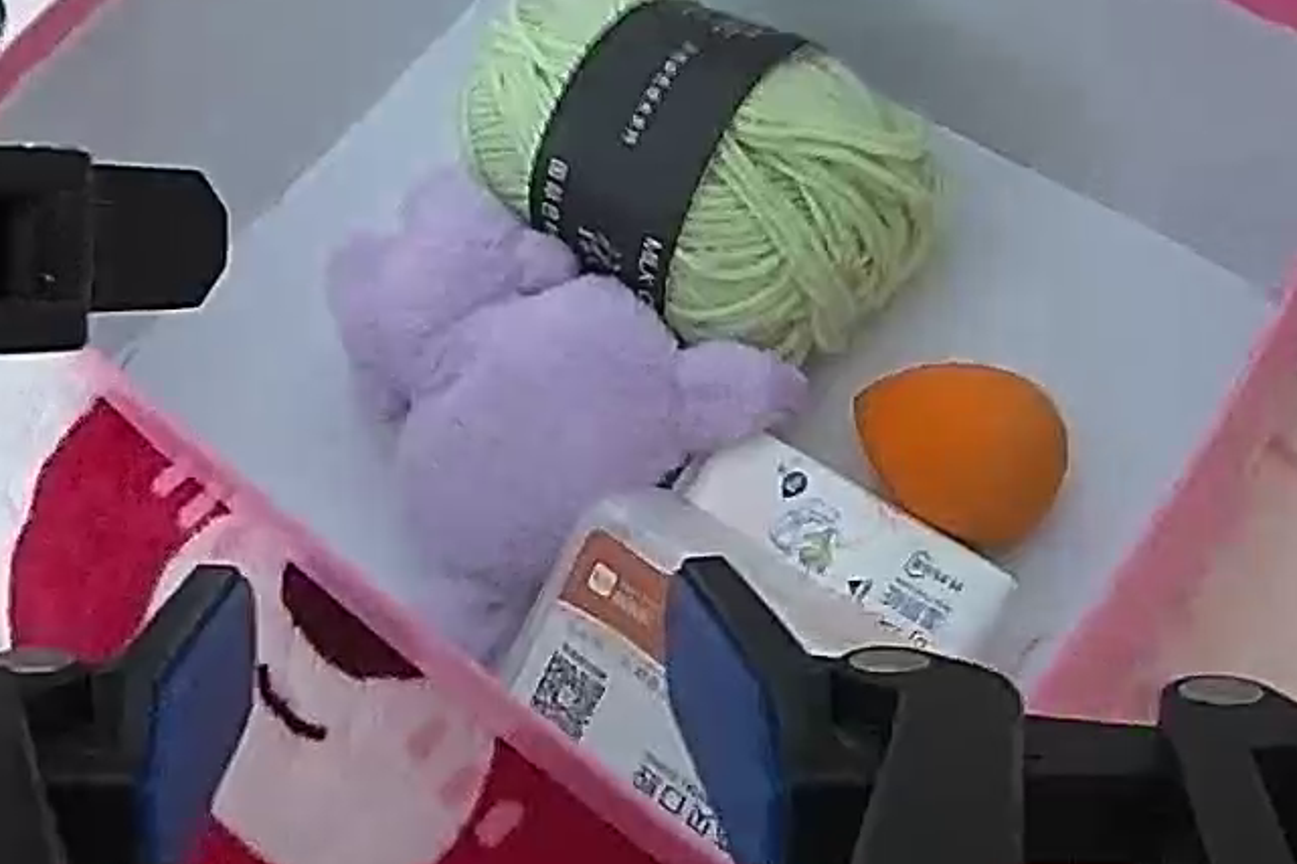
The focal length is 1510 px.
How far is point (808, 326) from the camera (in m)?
0.344
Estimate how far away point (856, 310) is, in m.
0.348
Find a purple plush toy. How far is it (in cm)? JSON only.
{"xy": [523, 379], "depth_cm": 34.4}
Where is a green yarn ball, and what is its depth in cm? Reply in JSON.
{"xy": [814, 215], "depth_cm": 33.1}
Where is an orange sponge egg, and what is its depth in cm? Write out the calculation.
Location: (960, 444)
Edge pixels: (921, 519), (996, 369)
Size in the image = √((996 − 921)² + (519 − 369)²) = 168 px
Actual size ≈ 3.7 cm
Distance = focal length × actual size ÷ size in the image = 1510 × 3.7 ÷ 168 = 33.3 cm
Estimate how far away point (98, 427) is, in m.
0.426
